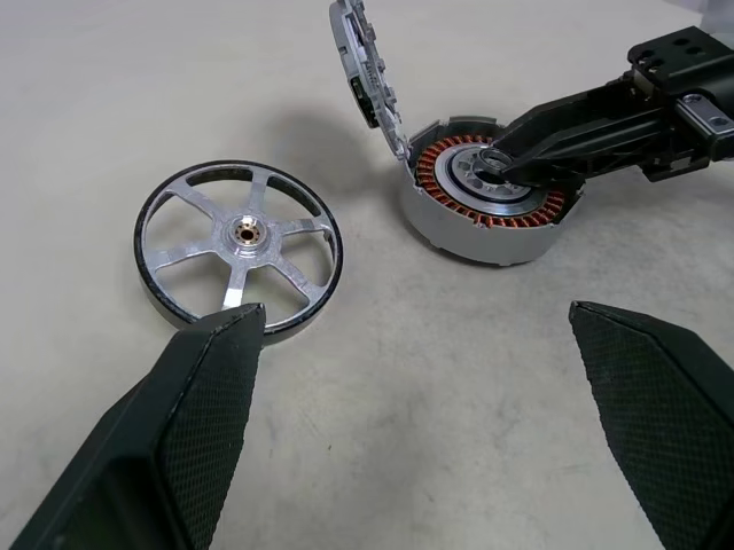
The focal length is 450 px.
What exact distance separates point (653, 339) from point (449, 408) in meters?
0.102

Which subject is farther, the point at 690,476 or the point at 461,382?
the point at 461,382

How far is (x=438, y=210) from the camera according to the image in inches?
7.86

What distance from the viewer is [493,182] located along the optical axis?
8.40 inches

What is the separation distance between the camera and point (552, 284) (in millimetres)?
208

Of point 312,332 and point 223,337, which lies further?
point 312,332

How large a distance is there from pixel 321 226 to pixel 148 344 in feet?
0.268

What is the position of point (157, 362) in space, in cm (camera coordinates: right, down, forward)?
(-3.2, 1.3, 6.9)

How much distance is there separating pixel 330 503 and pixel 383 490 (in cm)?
1.8

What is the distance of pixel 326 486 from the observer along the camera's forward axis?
147 mm

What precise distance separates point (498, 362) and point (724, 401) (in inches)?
4.81

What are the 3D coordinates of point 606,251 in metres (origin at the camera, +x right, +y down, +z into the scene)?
(0.120, -0.013, 0.226)

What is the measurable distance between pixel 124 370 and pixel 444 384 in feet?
0.387

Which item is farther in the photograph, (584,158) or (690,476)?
(584,158)

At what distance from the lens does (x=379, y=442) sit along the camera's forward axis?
158 mm

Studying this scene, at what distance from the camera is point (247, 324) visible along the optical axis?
92 millimetres

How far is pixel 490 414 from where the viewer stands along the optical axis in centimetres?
16.7

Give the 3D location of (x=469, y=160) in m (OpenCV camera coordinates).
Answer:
(0.051, -0.057, 0.223)

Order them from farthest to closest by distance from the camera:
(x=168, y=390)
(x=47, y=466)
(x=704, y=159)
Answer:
(x=704, y=159)
(x=47, y=466)
(x=168, y=390)

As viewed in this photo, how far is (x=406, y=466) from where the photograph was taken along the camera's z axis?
15.3 centimetres

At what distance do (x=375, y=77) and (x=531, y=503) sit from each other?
164mm

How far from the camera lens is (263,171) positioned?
0.194 metres

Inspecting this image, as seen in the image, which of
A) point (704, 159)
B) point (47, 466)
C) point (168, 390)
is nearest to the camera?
point (168, 390)
